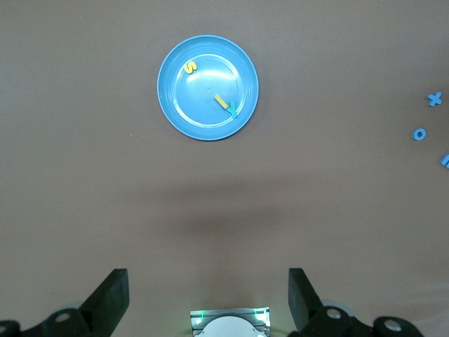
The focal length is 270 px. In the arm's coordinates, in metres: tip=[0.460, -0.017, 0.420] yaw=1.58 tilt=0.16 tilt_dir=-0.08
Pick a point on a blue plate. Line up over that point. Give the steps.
Blue plate: at (208, 82)
Where the gripper would land: (224, 151)
Gap right in the picture: about -0.030 m
Gap up in the picture: about 0.140 m
Picture right, in the arm's axes = (cos(yaw), sin(yaw)) = (cos(1.58), sin(1.58)) = (-0.009, 1.000)
Picture up, in the arm's axes = (-sin(yaw), cos(yaw)) = (-1.000, -0.009)
Move = gap right * picture right + gap up * picture up = -0.030 * (-0.009, 1.000) + 0.140 * (-1.000, -0.009) = (-0.140, -0.031) m
Target = tip + move = (0.460, -0.017) + (-0.140, -0.031) = (0.320, -0.048) m
Distance to move = sqrt((-0.140)^2 + (-0.031)^2) = 0.143 m
Lined up already (within 0.02 m)? 0.143 >= 0.02, so no
